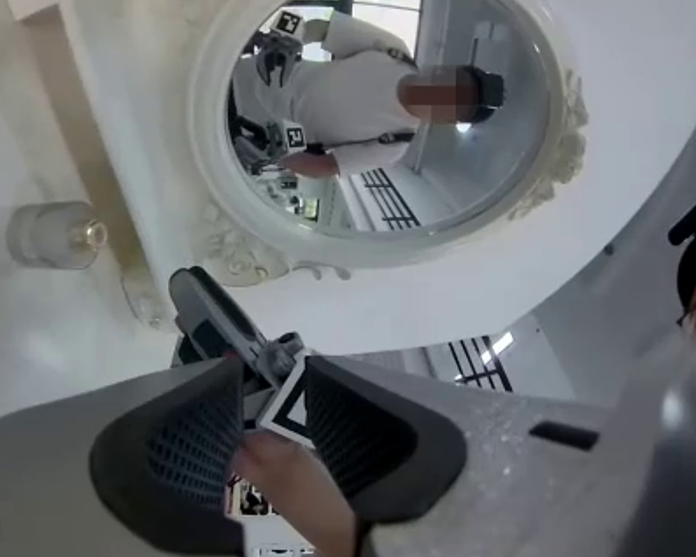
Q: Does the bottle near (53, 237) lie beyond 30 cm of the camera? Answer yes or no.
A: no
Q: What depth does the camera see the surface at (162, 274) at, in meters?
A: 0.320 m
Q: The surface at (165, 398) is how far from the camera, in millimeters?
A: 59 mm
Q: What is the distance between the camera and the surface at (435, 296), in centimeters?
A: 77.9 cm
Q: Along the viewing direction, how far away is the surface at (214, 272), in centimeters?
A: 47.3 cm
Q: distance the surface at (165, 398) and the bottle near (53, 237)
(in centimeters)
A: 21.2 cm
